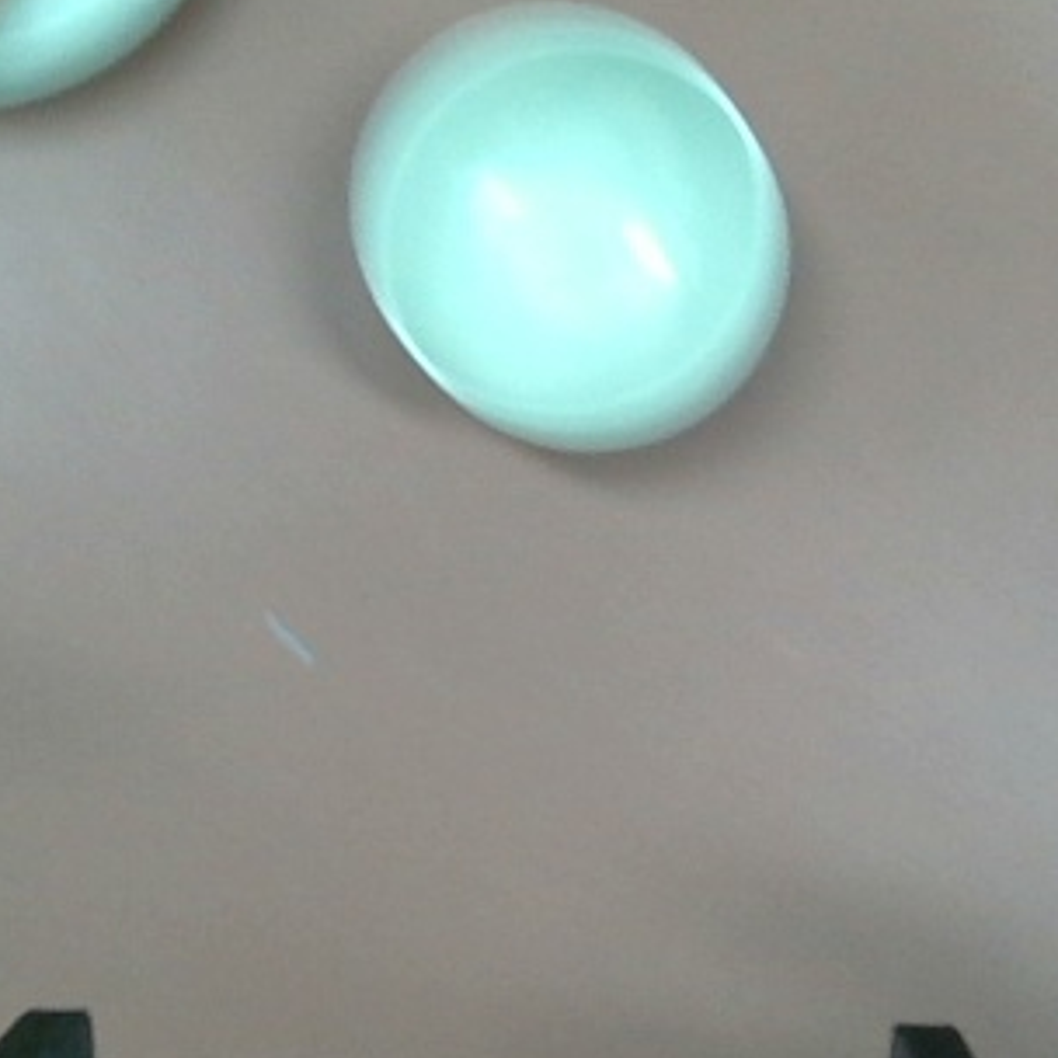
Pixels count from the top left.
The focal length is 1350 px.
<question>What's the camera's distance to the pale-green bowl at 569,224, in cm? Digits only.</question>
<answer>48.0</answer>
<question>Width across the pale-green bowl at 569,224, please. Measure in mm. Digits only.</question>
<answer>137</answer>
